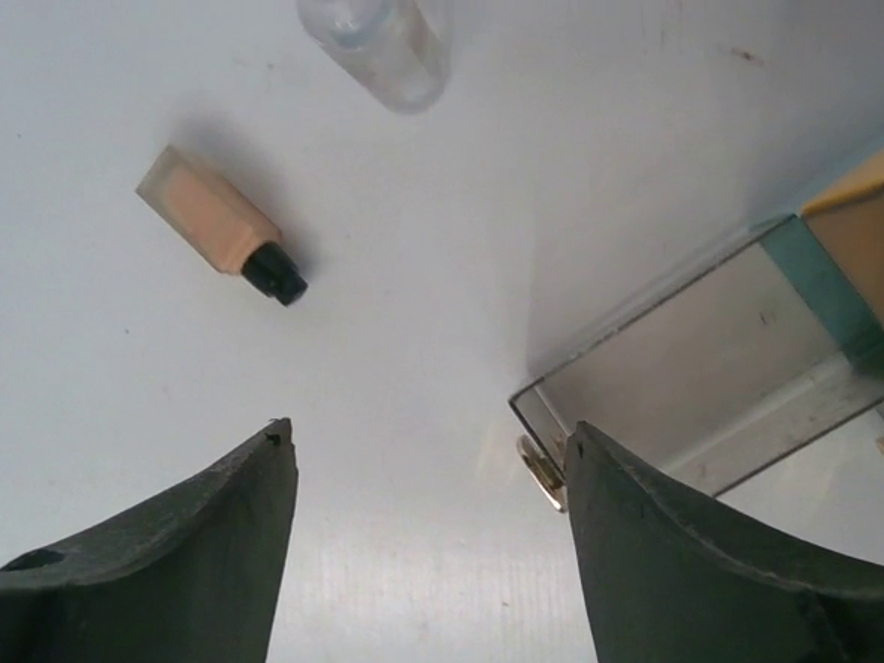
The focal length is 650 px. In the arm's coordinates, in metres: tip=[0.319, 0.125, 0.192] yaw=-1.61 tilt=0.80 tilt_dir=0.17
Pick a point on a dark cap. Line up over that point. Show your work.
Dark cap: at (270, 272)
Where the gripper would land: (509, 350)
Error right in the image: about -0.118 m
Error up in the image: about 0.039 m
Image right, in the arm's axes = (cos(yaw), sin(yaw)) = (cos(-1.61), sin(-1.61)) = (-0.039, -0.999)
Image up, in the arm's axes = (-sin(yaw), cos(yaw)) = (0.999, -0.039)
Move = error right * image right + error up * image up = -0.118 * (-0.039, -0.999) + 0.039 * (0.999, -0.039) = (0.044, 0.116) m
Goal = tip + move = (0.319, 0.125) + (0.044, 0.116) = (0.363, 0.241) m
Length of the move = sqrt(0.044^2 + 0.116^2) = 0.124 m
Lined up before moving (within 0.02 m)? 0.124 >= 0.02, so no
